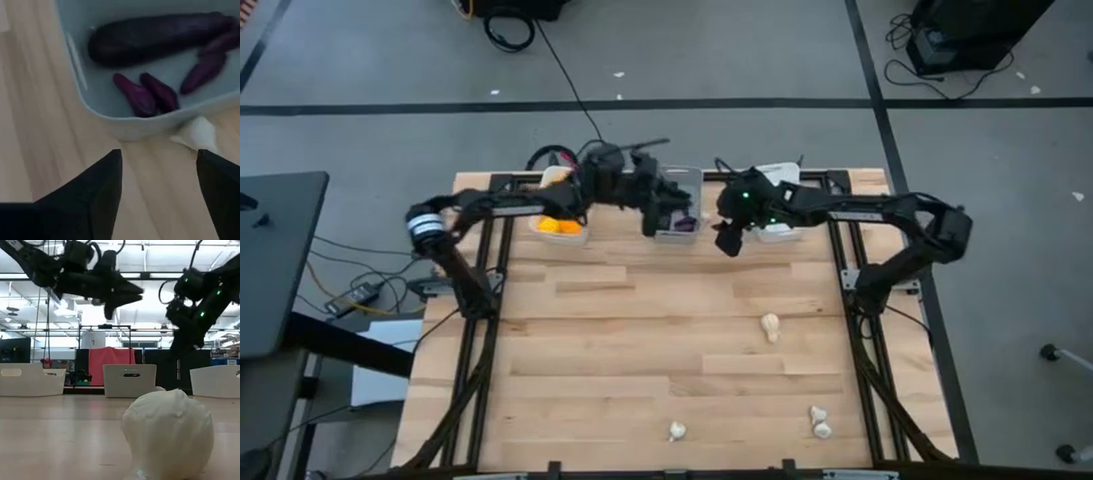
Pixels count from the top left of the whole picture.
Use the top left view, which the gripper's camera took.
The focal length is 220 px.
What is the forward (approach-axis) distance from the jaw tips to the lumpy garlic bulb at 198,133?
85 millimeters.
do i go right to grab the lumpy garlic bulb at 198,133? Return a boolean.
True
